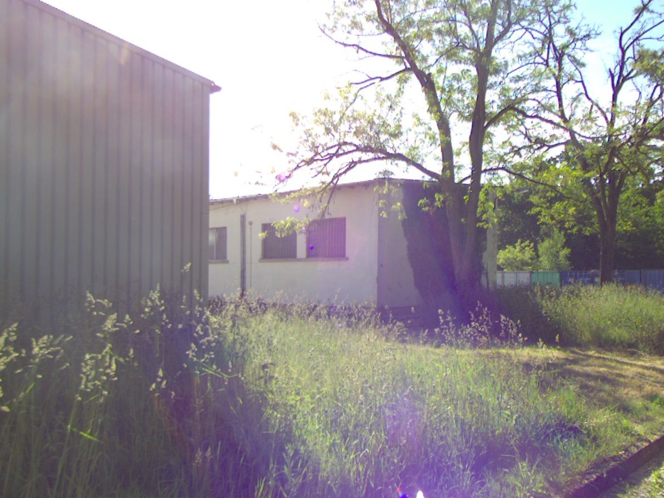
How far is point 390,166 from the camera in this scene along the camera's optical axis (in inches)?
640

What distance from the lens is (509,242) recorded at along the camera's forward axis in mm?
69318

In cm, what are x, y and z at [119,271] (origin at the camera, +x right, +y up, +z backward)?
(-295, -31, -814)

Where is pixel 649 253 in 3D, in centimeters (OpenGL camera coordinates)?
(4262, -68, -8014)

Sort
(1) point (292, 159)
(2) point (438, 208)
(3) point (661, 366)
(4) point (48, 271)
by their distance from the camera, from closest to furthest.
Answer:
(4) point (48, 271), (3) point (661, 366), (1) point (292, 159), (2) point (438, 208)

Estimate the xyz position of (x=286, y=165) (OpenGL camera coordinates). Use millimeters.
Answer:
(-1302, 2280, -16870)

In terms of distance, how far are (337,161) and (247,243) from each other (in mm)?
6225

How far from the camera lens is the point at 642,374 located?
943 centimetres

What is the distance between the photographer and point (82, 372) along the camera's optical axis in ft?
15.6

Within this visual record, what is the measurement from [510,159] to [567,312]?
5.47 meters

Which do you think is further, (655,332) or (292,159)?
(292,159)

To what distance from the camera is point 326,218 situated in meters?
20.7

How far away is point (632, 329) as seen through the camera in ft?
45.3

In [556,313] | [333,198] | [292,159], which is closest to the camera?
[556,313]

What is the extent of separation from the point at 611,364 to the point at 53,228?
8.96 metres

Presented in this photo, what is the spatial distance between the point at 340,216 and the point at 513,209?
53.0 meters

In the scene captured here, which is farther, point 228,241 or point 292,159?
point 228,241

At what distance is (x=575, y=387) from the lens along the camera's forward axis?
841 centimetres

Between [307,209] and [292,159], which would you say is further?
[307,209]

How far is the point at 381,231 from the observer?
1932cm

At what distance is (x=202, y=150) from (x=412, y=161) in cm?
971

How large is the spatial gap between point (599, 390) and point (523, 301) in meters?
7.45

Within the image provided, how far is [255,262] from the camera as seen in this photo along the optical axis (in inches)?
892
